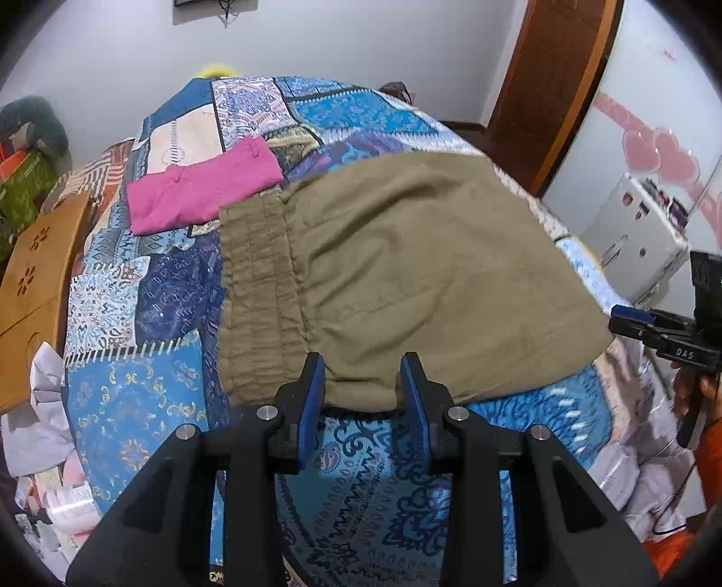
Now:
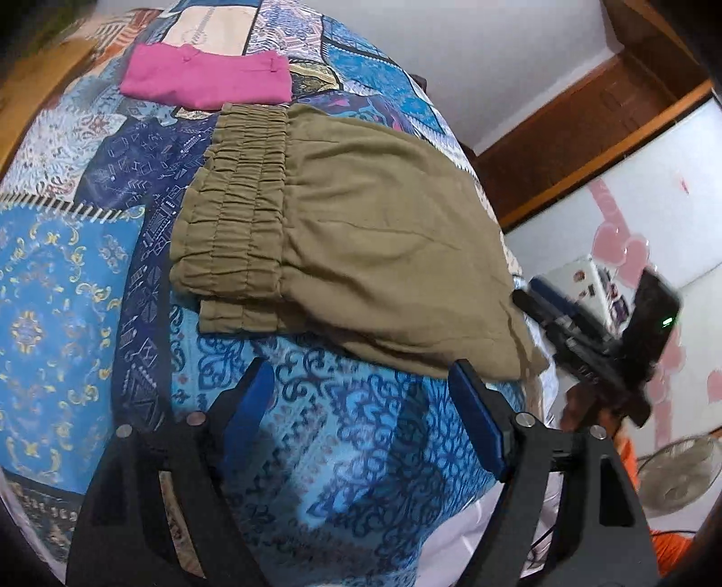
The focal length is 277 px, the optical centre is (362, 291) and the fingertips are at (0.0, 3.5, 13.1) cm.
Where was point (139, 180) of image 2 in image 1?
[184, 307]
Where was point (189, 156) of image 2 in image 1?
[215, 276]
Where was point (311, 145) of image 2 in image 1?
[312, 236]
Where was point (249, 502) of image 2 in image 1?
[334, 543]
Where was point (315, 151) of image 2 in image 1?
[317, 244]
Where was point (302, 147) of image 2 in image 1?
[304, 242]
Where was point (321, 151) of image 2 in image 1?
[323, 243]
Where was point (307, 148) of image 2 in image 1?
[309, 242]
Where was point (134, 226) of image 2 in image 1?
[195, 348]
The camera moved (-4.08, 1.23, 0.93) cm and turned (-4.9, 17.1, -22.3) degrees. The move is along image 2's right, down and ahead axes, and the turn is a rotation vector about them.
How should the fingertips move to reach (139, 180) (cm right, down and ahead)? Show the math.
Same point in image 1: (184, 307)
Lens distortion: too large to triangulate
Depth by eye ≈ 16.5 cm
Right of the camera ≈ -19.1 cm
Down from the camera ≈ -9.5 cm
Offset = (right, down, depth) − fingertips = (-19.1, -9.5, 16.5) − (0.0, 3.5, 13.1) = (-19.1, -13.0, 3.4) cm
Is that point where the fingertips would close? no
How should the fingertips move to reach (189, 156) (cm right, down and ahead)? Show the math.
Same point in image 1: (215, 276)
Lens distortion: too large to triangulate
Depth by eye ≈ 18.6 cm
Right of the camera ≈ -15.1 cm
Down from the camera ≈ -11.8 cm
Offset = (right, down, depth) − fingertips = (-15.1, -11.8, 18.6) − (0.0, 3.5, 13.1) = (-15.1, -15.3, 5.5) cm
Is that point where the fingertips would close? no
